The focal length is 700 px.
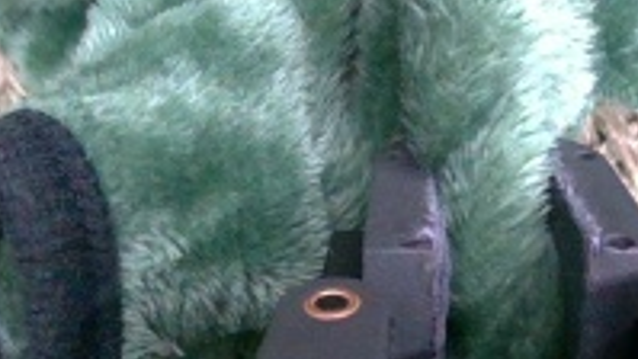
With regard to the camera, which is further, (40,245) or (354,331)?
(40,245)

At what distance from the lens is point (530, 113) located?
0.088m

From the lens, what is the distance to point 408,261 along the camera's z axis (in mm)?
79

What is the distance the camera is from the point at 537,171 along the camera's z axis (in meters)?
0.088

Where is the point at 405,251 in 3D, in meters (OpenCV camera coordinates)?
(0.010, 0.008, 0.079)

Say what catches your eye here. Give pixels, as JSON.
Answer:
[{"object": "dark cuffs", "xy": [8, 261]}, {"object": "green fleece garment", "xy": [386, 8]}]

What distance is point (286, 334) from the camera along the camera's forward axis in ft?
0.224

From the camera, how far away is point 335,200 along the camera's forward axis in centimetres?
10.9

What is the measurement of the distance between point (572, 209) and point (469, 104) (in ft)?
0.063

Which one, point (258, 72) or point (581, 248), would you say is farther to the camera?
point (258, 72)

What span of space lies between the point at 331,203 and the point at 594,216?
42mm

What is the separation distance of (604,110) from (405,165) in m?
0.075

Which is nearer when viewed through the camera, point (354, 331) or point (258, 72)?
point (354, 331)

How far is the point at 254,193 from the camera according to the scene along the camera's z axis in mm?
103

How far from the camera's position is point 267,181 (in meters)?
0.103

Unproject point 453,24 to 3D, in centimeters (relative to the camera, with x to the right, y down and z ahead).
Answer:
(1.8, -2.0, 8.9)

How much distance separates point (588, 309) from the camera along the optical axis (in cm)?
7.5
